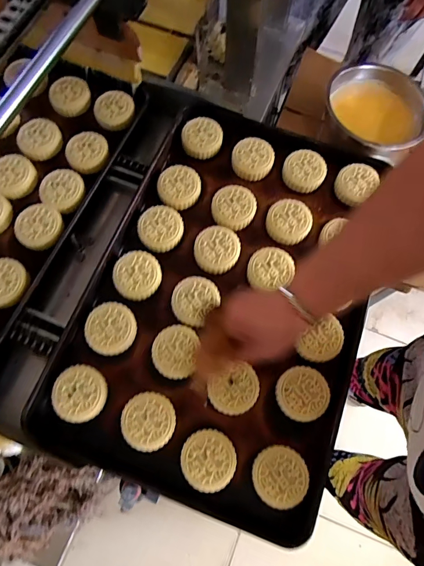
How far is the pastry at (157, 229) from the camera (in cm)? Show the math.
Edges: (160, 205), (160, 253)
Physical span: about 7.8 cm
Span in pixels = 253 - 205 = 48 px
Focal length: about 370 px
Depth = focal length * physical span / span in pixels = 370 * 7.8 / 48 = 60.1 cm
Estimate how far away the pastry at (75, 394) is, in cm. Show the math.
Edges: (79, 364), (79, 424)
Physical span: about 8.1 cm
Span in pixels = 424 - 364 = 60 px
Depth = focal length * physical span / span in pixels = 370 * 8.1 / 60 = 50.0 cm
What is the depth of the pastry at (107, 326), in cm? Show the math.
Edges: (110, 302), (110, 356)
Physical span: about 7.9 cm
Span in pixels = 356 - 302 = 54 px
Depth = focal length * physical span / span in pixels = 370 * 7.9 / 54 = 54.1 cm
